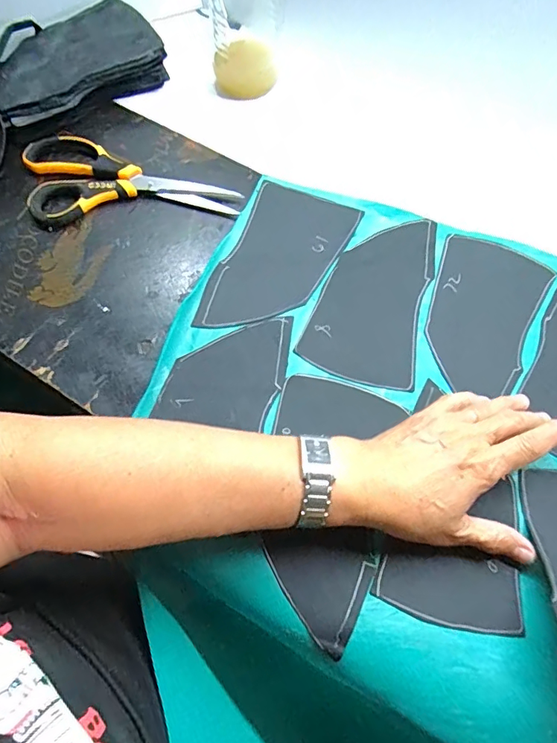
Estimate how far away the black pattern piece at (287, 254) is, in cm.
40.9
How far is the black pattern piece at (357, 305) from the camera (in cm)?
40.1
